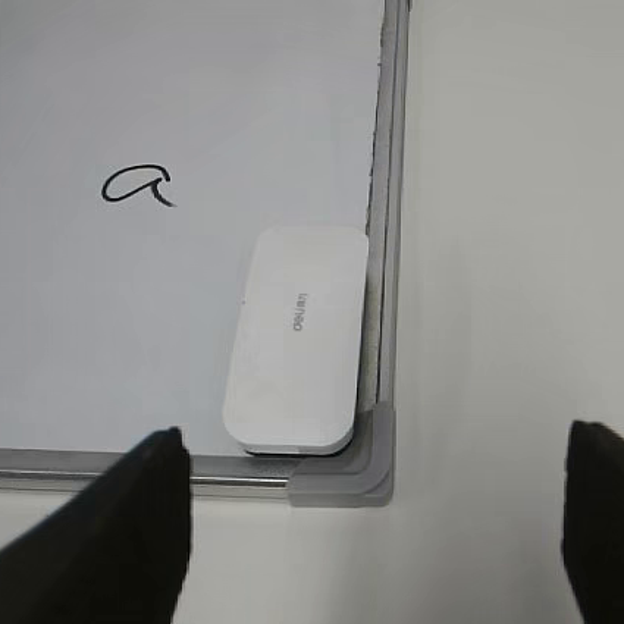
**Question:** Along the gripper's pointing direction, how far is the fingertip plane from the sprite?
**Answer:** Not in frame.

